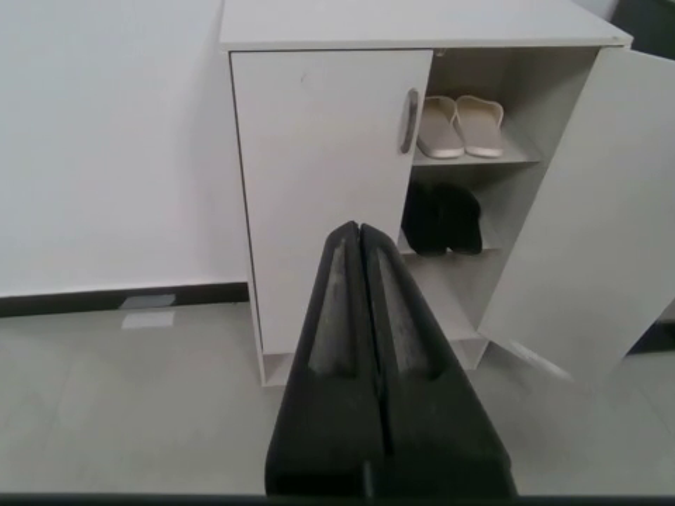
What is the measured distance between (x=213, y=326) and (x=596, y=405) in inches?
35.41

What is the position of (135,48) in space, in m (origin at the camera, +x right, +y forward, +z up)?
(-0.326, 0.725, 0.329)

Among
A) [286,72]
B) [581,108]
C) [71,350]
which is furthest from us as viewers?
[71,350]

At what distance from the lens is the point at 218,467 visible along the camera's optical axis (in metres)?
0.878

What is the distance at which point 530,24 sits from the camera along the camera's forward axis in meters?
0.587

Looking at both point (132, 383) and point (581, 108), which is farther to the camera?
point (132, 383)

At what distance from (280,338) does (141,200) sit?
40.1 cm

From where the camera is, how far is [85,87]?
0.752 m

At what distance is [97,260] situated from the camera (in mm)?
1014

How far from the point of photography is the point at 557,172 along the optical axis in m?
0.707

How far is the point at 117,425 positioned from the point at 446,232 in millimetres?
770

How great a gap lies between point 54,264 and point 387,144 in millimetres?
818

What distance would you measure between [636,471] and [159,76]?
1.168 metres

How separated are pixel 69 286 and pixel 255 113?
0.772m

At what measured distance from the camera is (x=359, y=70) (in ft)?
1.776

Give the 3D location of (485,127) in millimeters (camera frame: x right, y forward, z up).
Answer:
(249, 787, 213)

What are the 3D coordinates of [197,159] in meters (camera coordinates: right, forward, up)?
(-0.273, 0.880, 0.181)

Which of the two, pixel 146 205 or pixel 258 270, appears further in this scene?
pixel 146 205

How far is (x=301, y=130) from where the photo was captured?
57.8 cm

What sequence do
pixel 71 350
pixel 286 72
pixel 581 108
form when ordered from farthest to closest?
pixel 71 350 > pixel 581 108 > pixel 286 72

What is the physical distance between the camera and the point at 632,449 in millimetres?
953

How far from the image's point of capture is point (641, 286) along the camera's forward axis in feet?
2.325

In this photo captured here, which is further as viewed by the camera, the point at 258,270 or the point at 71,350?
the point at 71,350
